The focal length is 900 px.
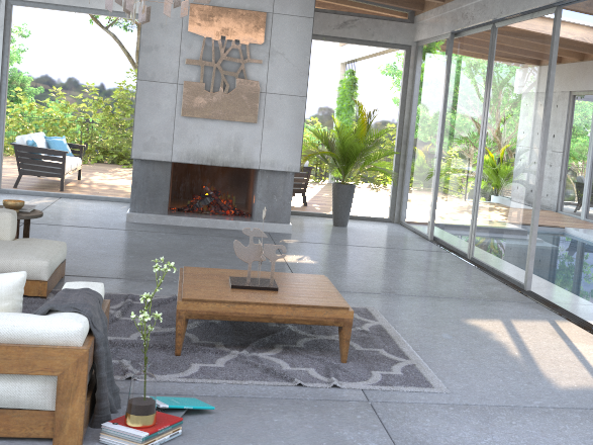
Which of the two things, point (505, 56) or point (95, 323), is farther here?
point (505, 56)

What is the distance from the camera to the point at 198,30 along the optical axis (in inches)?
425

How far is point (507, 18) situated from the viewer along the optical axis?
9469 mm

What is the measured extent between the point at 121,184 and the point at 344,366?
327 inches

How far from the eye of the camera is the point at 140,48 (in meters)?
10.8

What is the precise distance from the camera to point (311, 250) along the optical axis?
32.8 feet

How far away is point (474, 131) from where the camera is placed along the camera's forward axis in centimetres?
1049

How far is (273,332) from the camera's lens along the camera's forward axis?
6087mm

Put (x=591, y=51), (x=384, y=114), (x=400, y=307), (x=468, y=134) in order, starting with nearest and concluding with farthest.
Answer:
(x=400, y=307) → (x=468, y=134) → (x=384, y=114) → (x=591, y=51)

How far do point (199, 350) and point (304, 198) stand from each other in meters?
8.05

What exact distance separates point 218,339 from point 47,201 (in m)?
7.22

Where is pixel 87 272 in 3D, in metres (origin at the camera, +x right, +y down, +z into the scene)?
(-1.74, 0.41, 7.67)

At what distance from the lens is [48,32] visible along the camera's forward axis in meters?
12.7

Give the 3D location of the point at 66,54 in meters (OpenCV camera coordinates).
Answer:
(-3.21, -2.36, 12.77)

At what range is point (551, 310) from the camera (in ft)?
25.2

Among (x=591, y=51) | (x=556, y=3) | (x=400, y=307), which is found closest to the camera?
(x=400, y=307)

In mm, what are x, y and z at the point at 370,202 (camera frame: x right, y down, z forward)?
(1119, -299, 13528)

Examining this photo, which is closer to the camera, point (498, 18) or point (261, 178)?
point (498, 18)

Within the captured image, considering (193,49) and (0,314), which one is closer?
(0,314)

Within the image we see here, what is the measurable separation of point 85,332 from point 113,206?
8691 mm

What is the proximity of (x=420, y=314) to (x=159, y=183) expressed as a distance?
16.4ft

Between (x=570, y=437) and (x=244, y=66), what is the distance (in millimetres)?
7429

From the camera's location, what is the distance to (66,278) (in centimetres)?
735
